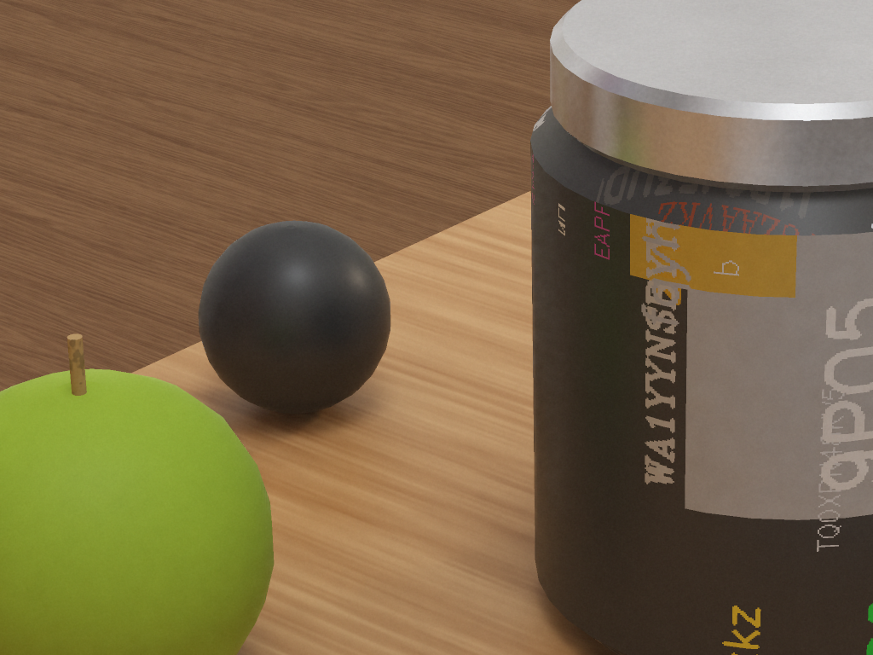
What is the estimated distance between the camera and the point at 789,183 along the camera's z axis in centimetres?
46.4

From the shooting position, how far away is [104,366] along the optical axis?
8.750ft

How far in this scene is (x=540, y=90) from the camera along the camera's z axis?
3.318 meters

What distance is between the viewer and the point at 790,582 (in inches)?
19.24

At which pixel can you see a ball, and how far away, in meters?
[294,316], 0.587 meters

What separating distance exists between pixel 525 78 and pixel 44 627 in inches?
114.59

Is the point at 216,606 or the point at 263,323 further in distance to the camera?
the point at 263,323

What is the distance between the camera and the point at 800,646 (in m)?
0.494

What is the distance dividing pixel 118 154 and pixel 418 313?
2.536m

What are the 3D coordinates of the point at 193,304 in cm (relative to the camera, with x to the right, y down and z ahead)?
(-23.1, -2.2, 279.1)

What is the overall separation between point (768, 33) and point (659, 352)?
0.190 feet

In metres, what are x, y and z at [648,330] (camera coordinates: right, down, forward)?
(0.035, 0.000, 0.479)

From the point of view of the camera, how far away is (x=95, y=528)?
470mm

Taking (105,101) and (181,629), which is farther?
(105,101)

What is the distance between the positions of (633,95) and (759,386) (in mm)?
51

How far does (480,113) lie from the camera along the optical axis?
3.253 m

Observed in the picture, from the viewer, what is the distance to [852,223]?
1.522 feet

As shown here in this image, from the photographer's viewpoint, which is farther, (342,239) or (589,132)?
(342,239)
